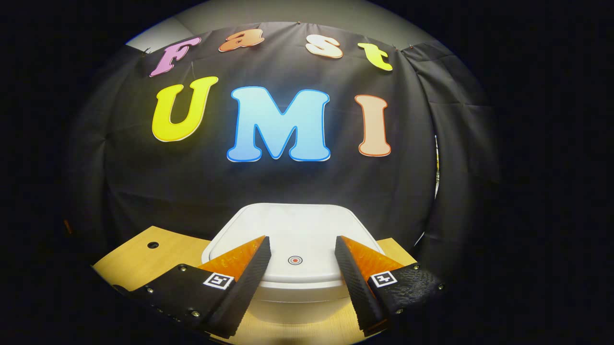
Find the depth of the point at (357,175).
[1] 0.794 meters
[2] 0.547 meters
[2] 0.547 meters
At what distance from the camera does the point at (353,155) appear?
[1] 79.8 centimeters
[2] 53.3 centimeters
[2] 53.3 centimeters
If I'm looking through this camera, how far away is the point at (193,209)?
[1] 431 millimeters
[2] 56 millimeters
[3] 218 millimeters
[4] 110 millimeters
[1] 431 millimeters
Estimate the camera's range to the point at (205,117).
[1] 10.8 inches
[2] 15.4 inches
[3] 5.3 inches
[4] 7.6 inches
[2] 15.4 inches
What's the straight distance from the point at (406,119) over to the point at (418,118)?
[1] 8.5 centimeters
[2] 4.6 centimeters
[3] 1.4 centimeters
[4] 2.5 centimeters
[1] 8.5 centimeters
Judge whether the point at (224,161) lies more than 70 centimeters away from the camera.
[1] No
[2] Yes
[1] No
